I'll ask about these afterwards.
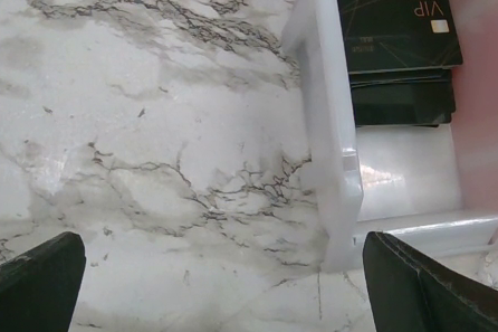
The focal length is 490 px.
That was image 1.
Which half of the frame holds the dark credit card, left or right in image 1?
Right
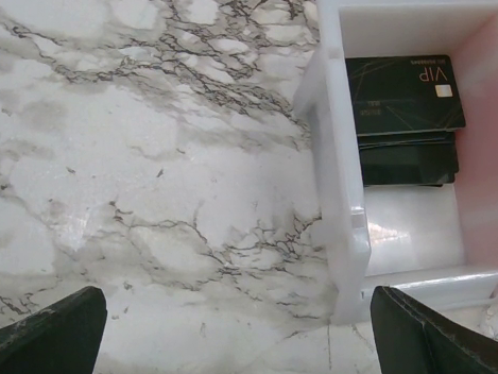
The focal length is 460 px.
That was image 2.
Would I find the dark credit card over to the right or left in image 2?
Right
